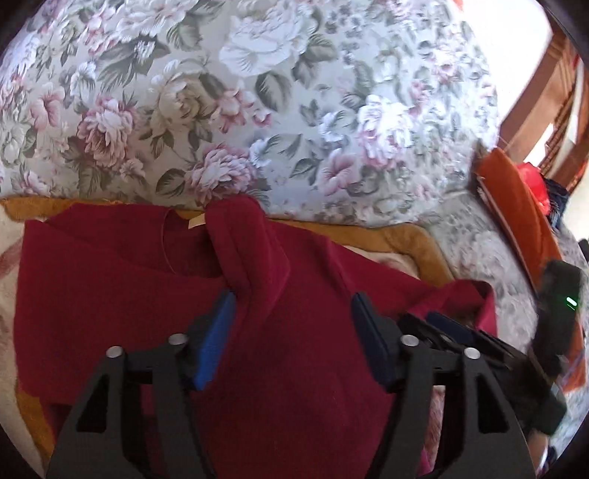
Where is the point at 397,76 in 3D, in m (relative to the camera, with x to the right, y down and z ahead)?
(0.163, -0.257, 0.267)

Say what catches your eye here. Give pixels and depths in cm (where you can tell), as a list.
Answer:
- floral sofa [258,91]: 22.0 cm
- orange-brown cushion [518,206]
- red sweater [120,295]: 13.5 cm

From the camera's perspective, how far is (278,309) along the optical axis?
21.0 centimetres

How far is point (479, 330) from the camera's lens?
0.550 ft

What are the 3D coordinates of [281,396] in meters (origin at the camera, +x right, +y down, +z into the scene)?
(-0.010, 0.126, 0.153)

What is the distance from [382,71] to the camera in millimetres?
258

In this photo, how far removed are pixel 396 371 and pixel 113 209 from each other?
268mm

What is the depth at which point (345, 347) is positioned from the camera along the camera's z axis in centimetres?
20.4

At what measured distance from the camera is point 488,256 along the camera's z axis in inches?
13.18

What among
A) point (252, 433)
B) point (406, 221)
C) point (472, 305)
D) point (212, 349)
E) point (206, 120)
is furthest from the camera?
point (406, 221)

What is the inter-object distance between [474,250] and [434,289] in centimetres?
15.7

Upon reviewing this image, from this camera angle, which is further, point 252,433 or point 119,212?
point 119,212

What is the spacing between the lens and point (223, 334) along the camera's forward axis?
95 millimetres

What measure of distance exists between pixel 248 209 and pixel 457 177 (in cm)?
45.7

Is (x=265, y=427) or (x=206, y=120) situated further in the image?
(x=206, y=120)

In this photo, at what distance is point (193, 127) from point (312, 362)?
0.27m

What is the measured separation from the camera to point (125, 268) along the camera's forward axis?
15.0 cm

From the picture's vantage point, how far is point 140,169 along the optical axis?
0.21 m
